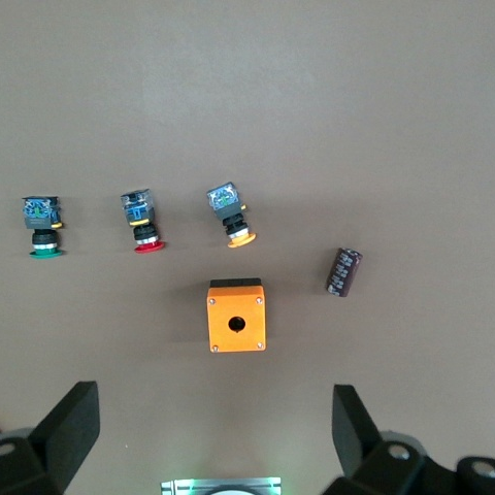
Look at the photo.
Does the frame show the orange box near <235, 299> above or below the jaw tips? The orange box near <235, 299> appears above the jaw tips in the frame.
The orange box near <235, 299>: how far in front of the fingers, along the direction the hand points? In the gripper's forward direction, the gap from the tips to the orange box near <235, 299> measures 33.5 centimeters.
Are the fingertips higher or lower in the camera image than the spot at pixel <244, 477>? In the camera image, the fingertips appear higher than the spot at pixel <244, 477>.
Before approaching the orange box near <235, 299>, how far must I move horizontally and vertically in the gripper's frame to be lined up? To center the orange box near <235, 299> on the tool axis, the gripper moves 0.1 centimeters right and 4.3 centimeters down.
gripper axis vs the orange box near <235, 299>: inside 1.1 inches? no
